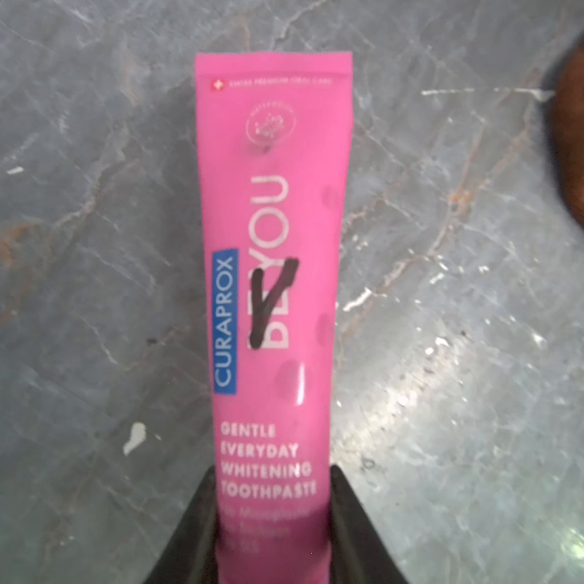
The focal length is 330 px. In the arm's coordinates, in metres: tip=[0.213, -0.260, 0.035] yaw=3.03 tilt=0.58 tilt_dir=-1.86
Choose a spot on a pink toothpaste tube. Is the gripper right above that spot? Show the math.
Pink toothpaste tube: pixel (271, 252)
Going straight down, the gripper lands at: (272, 479)
Error right in the picture ~ -0.003 m
Error up in the picture ~ 0.058 m
Picture right, in the arm's axes = (cos(yaw), sin(yaw)) = (cos(3.03), sin(3.03)) = (-0.994, 0.111)
Picture up, in the arm's axes = (-sin(yaw), cos(yaw)) = (-0.111, -0.994)
Move = error right * picture right + error up * picture up = -0.003 * (-0.994, 0.111) + 0.058 * (-0.111, -0.994) = (-0.003, -0.058) m
New position = tip + move = (0.213, -0.260) + (-0.003, -0.058) = (0.210, -0.318) m
Length of the move = sqrt((-0.003)**2 + (-0.058)**2) = 0.058 m
Lined up (within 0.02 m)? 0.058 >= 0.02, so no
